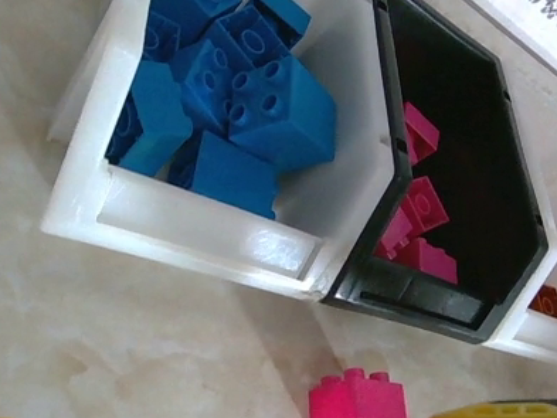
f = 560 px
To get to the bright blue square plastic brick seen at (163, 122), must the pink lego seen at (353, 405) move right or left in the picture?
left

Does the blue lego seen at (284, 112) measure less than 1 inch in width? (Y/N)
N

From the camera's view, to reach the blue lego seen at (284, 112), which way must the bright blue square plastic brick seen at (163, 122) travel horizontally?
right

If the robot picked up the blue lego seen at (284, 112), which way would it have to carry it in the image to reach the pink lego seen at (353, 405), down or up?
down

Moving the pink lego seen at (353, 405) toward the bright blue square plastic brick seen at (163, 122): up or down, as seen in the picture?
up

